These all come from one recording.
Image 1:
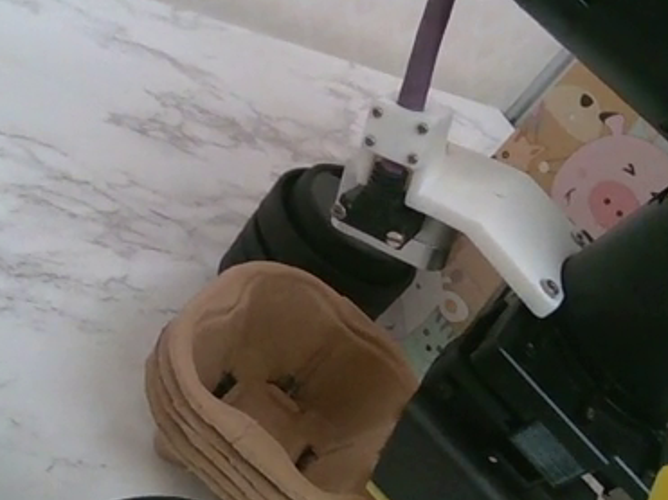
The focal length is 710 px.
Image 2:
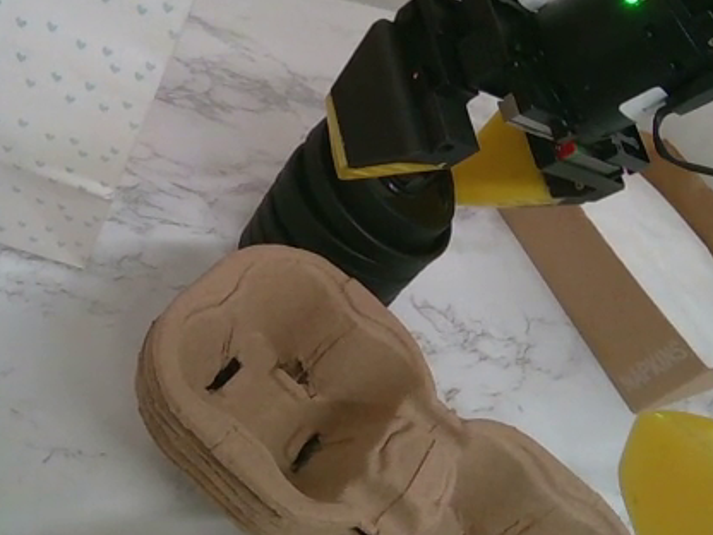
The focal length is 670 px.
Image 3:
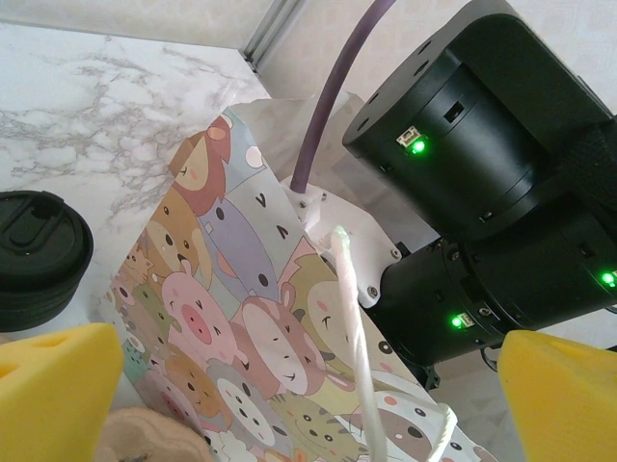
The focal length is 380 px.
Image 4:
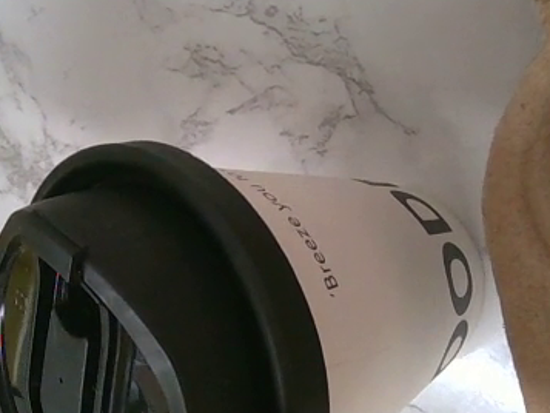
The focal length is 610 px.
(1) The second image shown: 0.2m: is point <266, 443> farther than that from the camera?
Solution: Yes
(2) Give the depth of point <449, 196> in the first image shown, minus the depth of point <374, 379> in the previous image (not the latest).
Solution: 0.052m
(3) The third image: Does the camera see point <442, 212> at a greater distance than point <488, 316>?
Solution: No
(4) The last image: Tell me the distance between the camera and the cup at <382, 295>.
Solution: 0.122m
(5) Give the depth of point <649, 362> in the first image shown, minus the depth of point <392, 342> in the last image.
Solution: 0.068m
